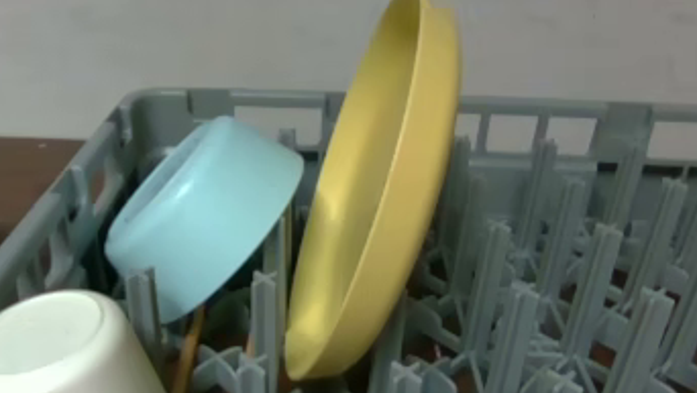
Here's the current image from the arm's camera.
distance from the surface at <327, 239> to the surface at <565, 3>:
32.8 cm
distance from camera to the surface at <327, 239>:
38.3 cm
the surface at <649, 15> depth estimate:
58.3 cm
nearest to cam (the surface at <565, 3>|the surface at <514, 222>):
The surface at <514, 222>
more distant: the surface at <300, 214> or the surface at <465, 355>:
The surface at <300, 214>
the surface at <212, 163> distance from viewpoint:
30.3 cm
